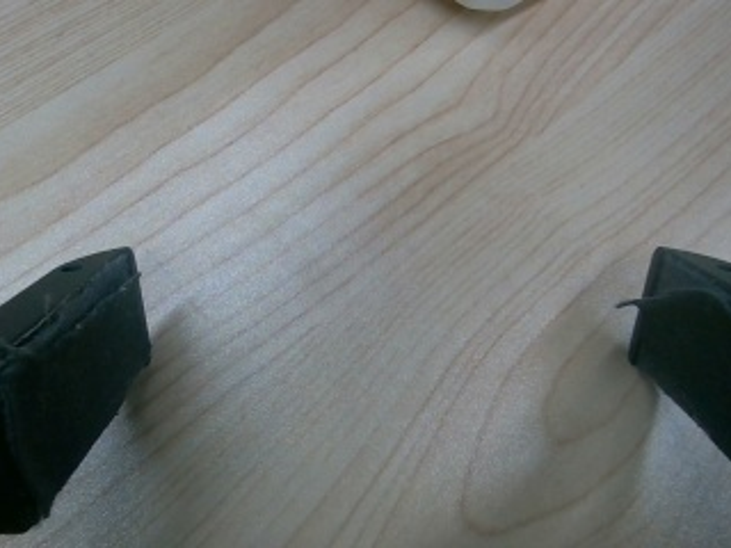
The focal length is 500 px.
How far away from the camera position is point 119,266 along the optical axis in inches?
3.26

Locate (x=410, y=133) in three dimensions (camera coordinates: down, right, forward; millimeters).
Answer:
(-39, 12, 136)

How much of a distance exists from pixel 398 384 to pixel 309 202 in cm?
5.1

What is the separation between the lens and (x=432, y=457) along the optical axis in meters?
0.11

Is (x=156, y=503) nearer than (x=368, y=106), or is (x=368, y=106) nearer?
(x=156, y=503)

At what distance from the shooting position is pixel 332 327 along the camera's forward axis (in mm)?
119

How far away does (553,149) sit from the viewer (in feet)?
0.45

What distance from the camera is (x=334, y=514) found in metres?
0.11

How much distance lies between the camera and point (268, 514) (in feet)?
0.35

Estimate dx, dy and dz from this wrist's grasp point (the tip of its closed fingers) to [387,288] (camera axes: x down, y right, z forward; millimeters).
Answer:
(-3, -2, 10)

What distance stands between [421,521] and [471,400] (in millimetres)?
29

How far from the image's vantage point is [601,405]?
0.386ft

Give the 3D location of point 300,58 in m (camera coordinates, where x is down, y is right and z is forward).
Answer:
(-0.062, -0.019, 0.142)

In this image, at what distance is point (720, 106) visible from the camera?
0.14 m

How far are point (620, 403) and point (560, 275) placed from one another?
0.109 ft

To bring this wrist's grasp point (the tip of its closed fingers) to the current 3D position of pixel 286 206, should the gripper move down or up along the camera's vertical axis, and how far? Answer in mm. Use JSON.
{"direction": "up", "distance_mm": 24}

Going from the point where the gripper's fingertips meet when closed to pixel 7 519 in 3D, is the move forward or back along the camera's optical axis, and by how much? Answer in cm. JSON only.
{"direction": "back", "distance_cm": 5.5}

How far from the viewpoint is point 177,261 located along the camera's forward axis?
4.80 inches

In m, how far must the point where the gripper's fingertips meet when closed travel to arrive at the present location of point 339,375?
0.02

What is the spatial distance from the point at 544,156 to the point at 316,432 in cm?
9.4

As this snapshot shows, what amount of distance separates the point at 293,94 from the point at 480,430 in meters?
0.10

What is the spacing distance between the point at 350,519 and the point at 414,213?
74 mm

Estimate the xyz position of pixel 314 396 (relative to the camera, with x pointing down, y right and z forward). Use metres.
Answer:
(0.028, -0.012, 0.115)

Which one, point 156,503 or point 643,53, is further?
point 643,53

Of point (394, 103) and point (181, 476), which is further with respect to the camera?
point (394, 103)
